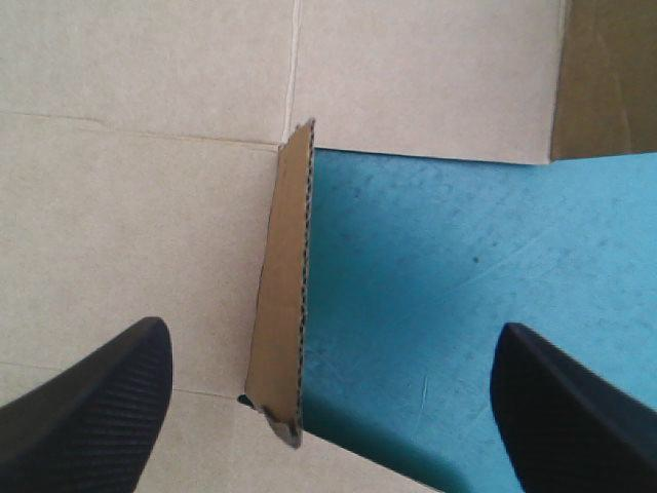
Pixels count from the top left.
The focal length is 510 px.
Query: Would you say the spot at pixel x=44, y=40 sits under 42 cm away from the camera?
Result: yes
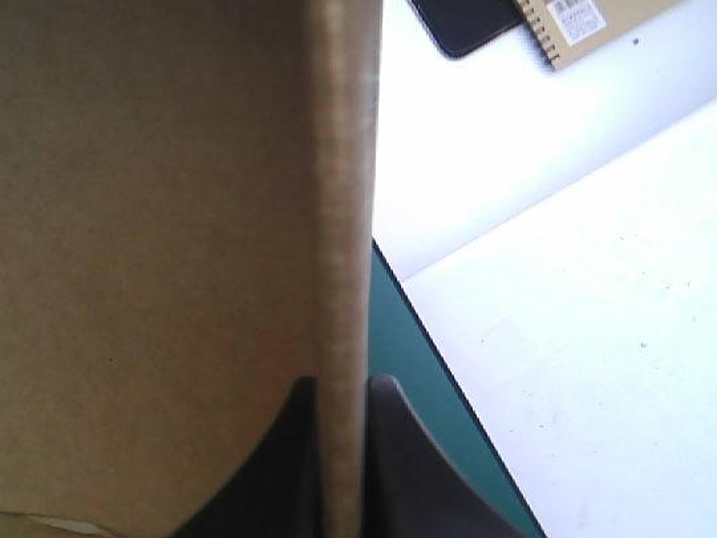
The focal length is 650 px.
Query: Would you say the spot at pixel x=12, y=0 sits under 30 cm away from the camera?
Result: yes
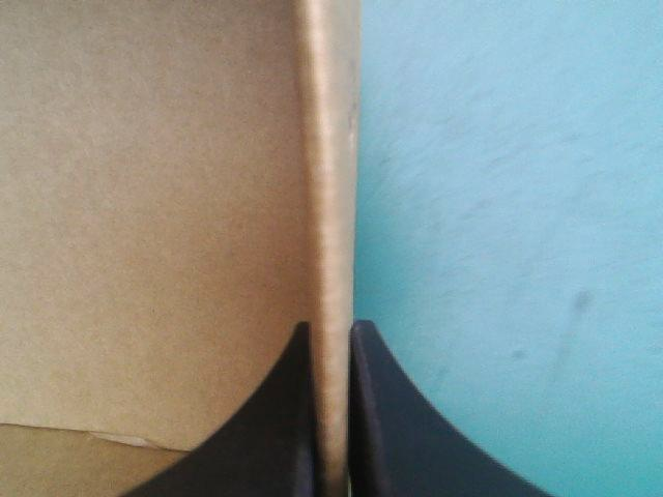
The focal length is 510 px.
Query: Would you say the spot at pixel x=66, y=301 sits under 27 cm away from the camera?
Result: yes
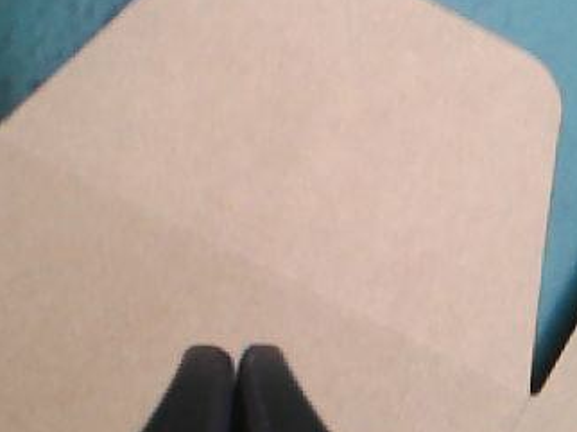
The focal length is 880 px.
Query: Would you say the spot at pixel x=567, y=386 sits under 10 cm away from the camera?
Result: no
